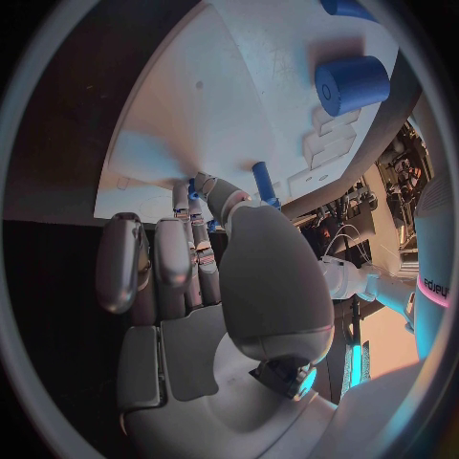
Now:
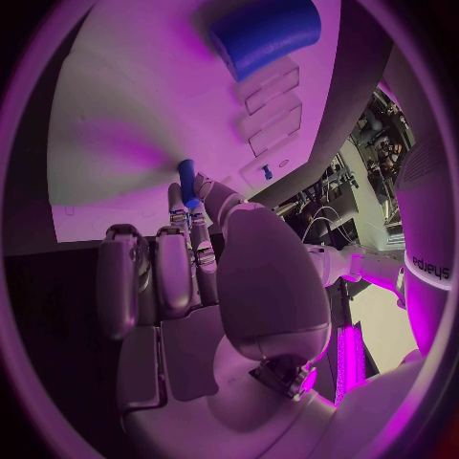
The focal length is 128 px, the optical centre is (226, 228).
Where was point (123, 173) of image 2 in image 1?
[197, 157]
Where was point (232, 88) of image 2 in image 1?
[312, 111]
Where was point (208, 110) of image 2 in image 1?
[290, 123]
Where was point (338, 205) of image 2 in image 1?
[356, 223]
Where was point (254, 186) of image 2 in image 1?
[293, 195]
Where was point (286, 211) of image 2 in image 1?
[304, 222]
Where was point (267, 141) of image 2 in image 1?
[323, 159]
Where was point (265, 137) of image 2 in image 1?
[323, 156]
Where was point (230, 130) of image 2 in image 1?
[297, 143]
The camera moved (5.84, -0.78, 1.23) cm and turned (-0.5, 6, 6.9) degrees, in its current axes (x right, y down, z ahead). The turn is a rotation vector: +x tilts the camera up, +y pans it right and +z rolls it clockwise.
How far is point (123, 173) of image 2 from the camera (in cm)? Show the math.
In image 1: (197, 157)
Lens distortion: too large to triangulate
Depth ≈ 10.4 cm
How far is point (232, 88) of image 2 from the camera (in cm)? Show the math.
In image 1: (312, 111)
Lens distortion: too large to triangulate
Depth ≈ 8.5 cm
